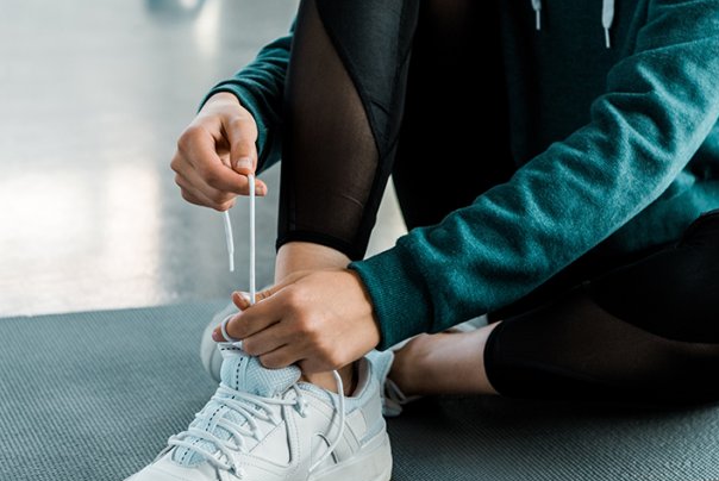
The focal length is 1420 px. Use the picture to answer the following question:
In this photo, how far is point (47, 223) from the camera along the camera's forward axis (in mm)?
1972

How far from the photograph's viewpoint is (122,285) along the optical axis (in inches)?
67.7

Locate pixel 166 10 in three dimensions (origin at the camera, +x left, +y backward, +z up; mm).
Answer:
(500, -3660, 595)

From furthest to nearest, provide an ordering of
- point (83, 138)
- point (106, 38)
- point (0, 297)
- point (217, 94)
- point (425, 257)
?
point (106, 38), point (83, 138), point (0, 297), point (217, 94), point (425, 257)

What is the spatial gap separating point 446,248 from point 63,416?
0.45 metres

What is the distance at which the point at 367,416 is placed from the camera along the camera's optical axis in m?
1.16

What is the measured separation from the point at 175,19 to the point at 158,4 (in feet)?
0.85

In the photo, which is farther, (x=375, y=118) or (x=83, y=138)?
(x=83, y=138)

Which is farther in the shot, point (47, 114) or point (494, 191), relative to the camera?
point (47, 114)

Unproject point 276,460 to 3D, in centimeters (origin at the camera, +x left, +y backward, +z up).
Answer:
(6, -108, -17)

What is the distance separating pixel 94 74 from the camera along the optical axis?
9.53 ft

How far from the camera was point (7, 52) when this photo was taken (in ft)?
10.1

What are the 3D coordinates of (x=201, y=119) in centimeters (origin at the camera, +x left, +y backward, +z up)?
(13, -115, 10)

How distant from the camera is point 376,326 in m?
1.02

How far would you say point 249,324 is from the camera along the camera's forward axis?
1.01 metres

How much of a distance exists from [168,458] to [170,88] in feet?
5.87

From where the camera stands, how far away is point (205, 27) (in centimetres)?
343

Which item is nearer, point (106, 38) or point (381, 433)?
point (381, 433)

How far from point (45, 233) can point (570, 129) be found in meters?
0.88

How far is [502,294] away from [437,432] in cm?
28

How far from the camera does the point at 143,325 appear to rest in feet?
5.06

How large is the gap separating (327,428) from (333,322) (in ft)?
0.53

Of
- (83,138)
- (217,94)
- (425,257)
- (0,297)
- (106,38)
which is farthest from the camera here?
(106,38)
